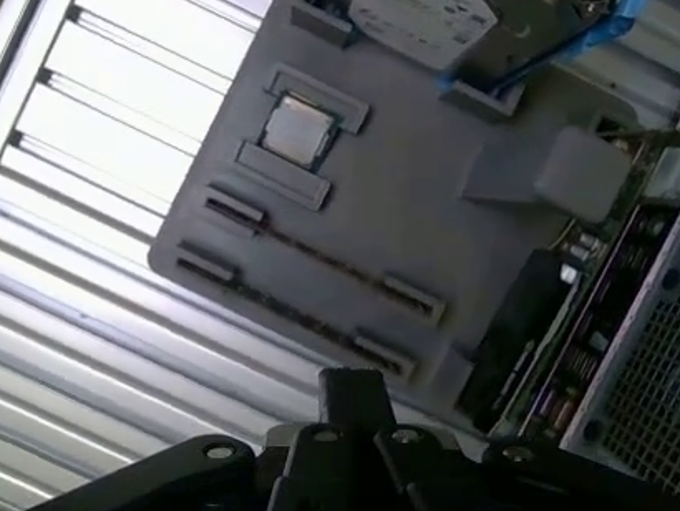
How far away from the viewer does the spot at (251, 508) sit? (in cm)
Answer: Its depth is about 10.7 cm.
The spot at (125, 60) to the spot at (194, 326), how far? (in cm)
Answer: 15.7 cm or so.
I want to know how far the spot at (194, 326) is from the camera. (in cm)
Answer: It's about 37.9 cm away.
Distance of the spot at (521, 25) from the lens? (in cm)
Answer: I'd estimate 25.4 cm.
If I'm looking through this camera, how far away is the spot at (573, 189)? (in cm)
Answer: Somewhere near 23.9 cm.
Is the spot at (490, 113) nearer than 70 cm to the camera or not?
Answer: Yes
